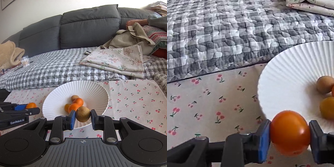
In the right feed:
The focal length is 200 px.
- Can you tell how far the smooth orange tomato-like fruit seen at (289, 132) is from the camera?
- Approx. 131mm
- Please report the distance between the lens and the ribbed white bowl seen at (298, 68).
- Approx. 293mm
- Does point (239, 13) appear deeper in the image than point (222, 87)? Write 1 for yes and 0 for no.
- 1
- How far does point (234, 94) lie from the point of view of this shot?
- Approx. 303mm
